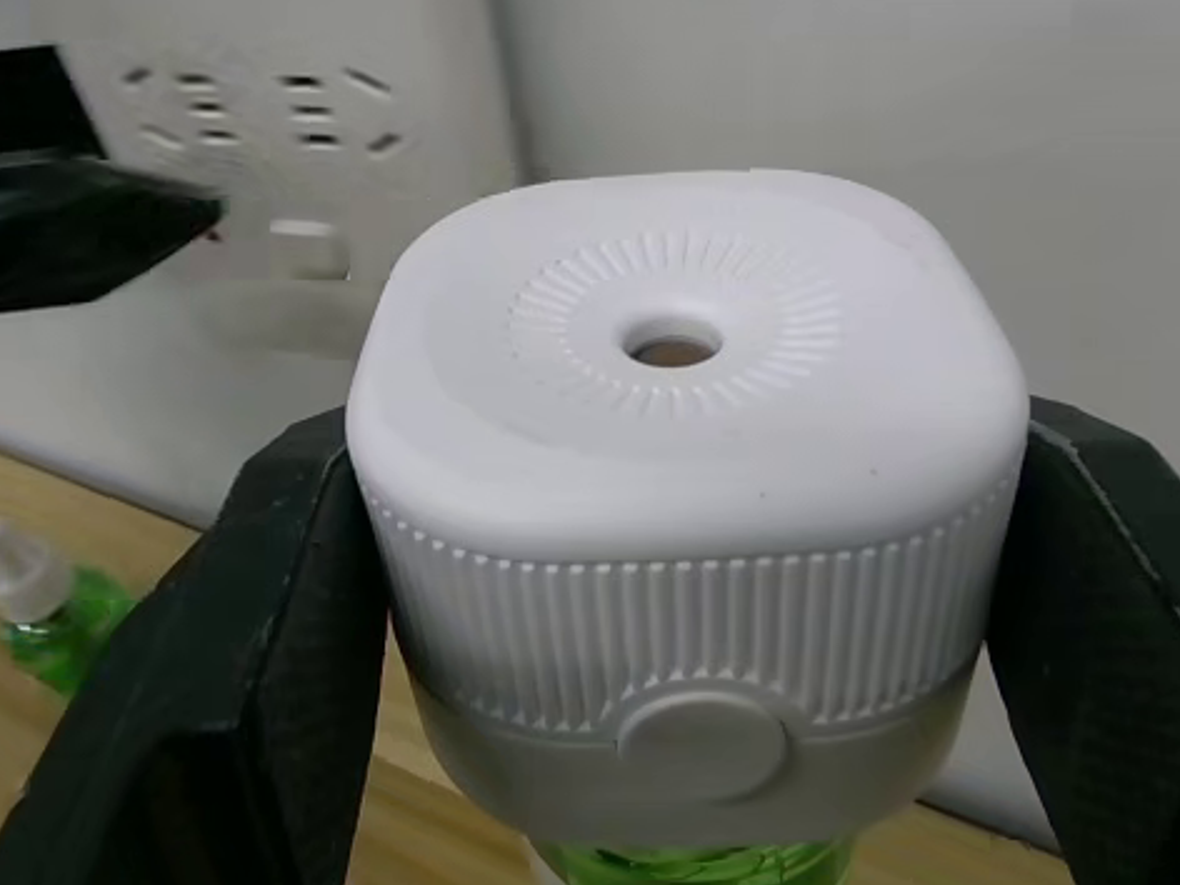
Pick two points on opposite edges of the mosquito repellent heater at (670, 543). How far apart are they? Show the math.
Real span ≈ 4.7 cm
Edges: (381, 543), (998, 543)
Span in pixels = 998 − 381 = 617 px
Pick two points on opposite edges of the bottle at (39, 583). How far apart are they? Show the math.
Real span ≈ 4.0 cm
Edges: (3, 638), (59, 553)
Span in pixels = √((59 − 3)² + (638 − 553)²) = 102 px
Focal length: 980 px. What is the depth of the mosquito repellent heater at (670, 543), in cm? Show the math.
Distance from the camera = focal length × real span / span in pixels = 980 × 4.7 / 617 = 7.5 cm
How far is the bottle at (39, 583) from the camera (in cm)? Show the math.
Distance from the camera = focal length × real span / span in pixels = 980 × 4.0 / 102 = 38.4 cm
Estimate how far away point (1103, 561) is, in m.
0.069
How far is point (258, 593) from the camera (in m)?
0.065
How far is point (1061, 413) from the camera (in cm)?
8.4
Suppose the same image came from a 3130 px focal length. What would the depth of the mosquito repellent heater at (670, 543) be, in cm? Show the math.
Distance from the camera = focal length × real span / span in pixels = 3130 × 4.7 / 617 = 23.8 cm
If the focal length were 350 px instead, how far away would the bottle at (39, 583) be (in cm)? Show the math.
Distance from the camera = focal length × real span / span in pixels = 350 × 4.0 / 102 = 13.7 cm
